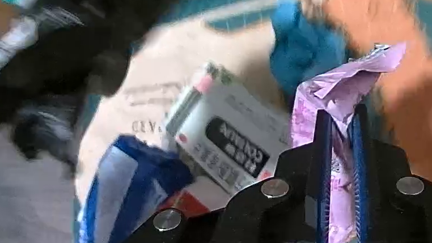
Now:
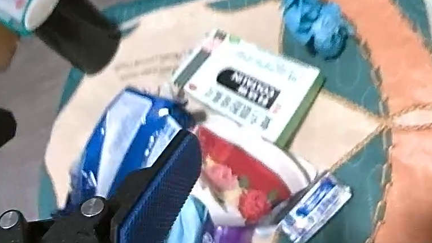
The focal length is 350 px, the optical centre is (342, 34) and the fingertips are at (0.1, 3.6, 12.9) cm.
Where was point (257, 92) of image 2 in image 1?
[245, 153]
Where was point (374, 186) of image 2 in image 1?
out of view
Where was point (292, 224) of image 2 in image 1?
out of view
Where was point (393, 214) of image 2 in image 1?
out of view
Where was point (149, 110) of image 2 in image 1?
[135, 172]
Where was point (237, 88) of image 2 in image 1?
[225, 145]
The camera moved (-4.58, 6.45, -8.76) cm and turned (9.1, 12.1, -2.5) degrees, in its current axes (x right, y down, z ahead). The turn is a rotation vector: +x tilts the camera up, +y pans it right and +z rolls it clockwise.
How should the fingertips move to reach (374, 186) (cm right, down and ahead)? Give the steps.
Match in image 1: out of view, so can't triangulate
Depth ≈ 23.7 cm
Right of the camera ≈ 2.3 cm
Down from the camera ≈ 11.1 cm
From the fingertips = (right, down, depth) − fingertips = (2.3, 11.1, 23.7) − (0.1, 3.6, 12.9) = (2.2, 7.5, 10.8) cm
Between the fingers? no
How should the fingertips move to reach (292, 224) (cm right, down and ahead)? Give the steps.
Match in image 1: out of view, so can't triangulate
Depth ≈ 22.5 cm
Right of the camera ≈ -3.6 cm
Down from the camera ≈ 13.8 cm
From the fingertips = (right, down, depth) − fingertips = (-3.6, 13.8, 22.5) − (0.1, 3.6, 12.9) = (-3.7, 10.2, 9.6) cm
Between the fingers? no
